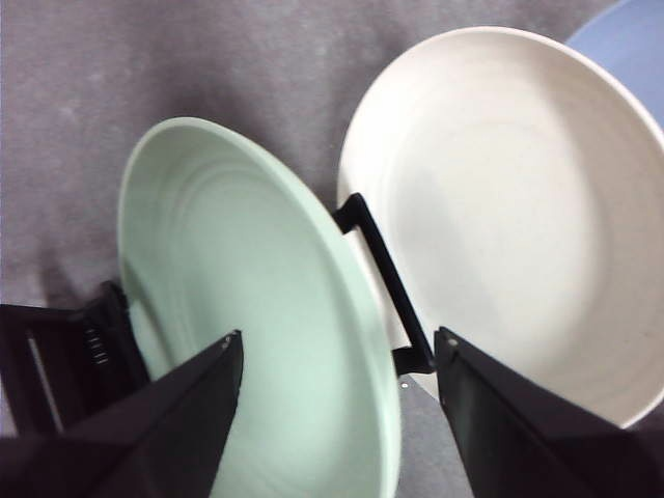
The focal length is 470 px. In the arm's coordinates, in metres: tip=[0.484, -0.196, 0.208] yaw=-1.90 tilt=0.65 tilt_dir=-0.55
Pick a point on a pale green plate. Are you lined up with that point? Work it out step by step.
Pale green plate: at (229, 244)
Spot straight below the gripper: (314, 357)
Offset right in the image ≈ -0.039 m
Offset up in the image ≈ 0.052 m
Image right, in the arm's axes = (cos(yaw), sin(yaw)) = (cos(-1.90), sin(-1.90)) = (-0.323, -0.946)
Image up, in the arm's axes = (-sin(yaw), cos(yaw)) = (0.946, -0.323)
Move = offset right × image right + offset up × image up = -0.039 × (-0.323, -0.946) + 0.052 × (0.946, -0.323) = (0.062, 0.020) m
New position = tip + move = (0.484, -0.196) + (0.062, 0.020) = (0.546, -0.176) m
Distance to move = √(0.062² + 0.020²) = 0.065 m
Lined up (within 0.02 m)? 0.065 ≥ 0.02, so no
